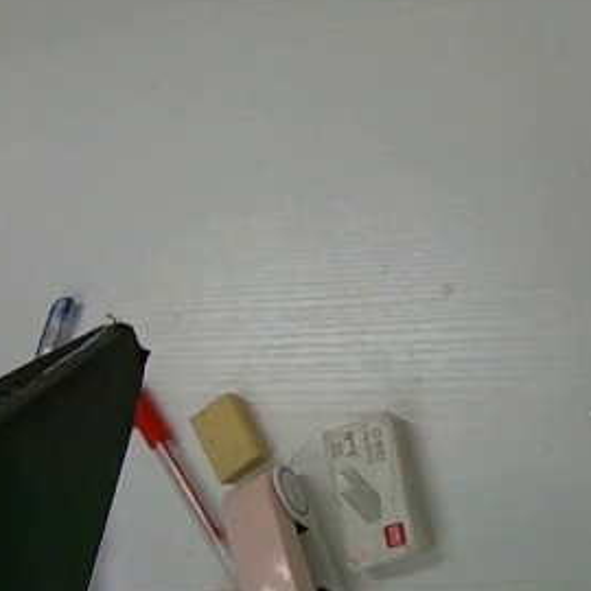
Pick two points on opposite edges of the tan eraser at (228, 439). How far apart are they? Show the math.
Actual size ≈ 2.6 cm
Endpoints: (203, 452), (258, 425)
Apparent size = √((258 − 203)² + (452 − 425)²) = 61 px
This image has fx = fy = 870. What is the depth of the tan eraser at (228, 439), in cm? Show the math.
Distance from the camera = focal length × actual size ÷ apparent size = 870 × 2.6 ÷ 61 = 37.1 cm
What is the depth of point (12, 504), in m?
0.10
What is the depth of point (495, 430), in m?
0.34
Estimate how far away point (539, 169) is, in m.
0.37
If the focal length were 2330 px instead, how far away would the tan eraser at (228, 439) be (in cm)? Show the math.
Distance from the camera = focal length × actual size ÷ apparent size = 2330 × 2.6 ÷ 61 = 99.3 cm
